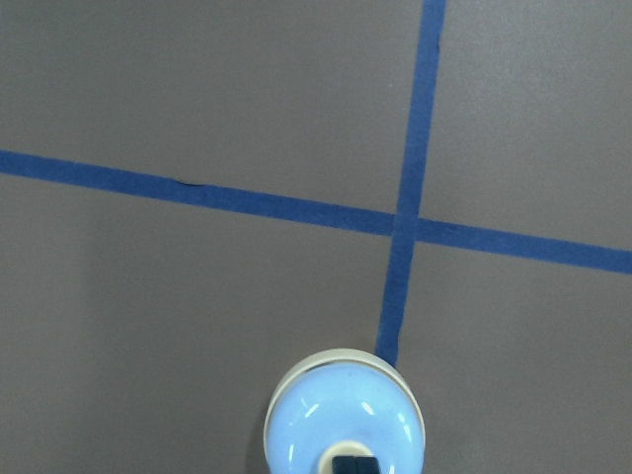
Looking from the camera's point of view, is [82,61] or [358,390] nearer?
[358,390]

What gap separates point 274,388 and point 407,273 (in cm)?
7.5

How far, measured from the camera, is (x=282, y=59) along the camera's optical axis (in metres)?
0.198

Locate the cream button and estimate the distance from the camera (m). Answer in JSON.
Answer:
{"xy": [327, 459], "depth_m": 0.155}

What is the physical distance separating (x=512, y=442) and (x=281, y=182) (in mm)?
148

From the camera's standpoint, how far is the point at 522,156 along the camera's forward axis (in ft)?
0.643

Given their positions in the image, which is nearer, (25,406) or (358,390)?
(358,390)

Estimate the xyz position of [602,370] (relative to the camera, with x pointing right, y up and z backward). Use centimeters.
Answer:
(12.2, -5.8, -19.3)

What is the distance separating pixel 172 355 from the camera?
0.195 metres

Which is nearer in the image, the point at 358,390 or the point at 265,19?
the point at 358,390

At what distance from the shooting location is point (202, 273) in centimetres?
19.6

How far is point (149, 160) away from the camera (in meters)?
0.198

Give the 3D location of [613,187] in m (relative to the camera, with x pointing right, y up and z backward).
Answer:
(0.128, 0.021, -0.195)

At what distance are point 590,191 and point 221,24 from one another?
175mm

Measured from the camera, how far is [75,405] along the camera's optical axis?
0.640 ft

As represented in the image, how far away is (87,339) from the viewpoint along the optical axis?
19.6cm

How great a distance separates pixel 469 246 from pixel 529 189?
3.6 centimetres

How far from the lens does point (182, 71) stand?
0.199 metres
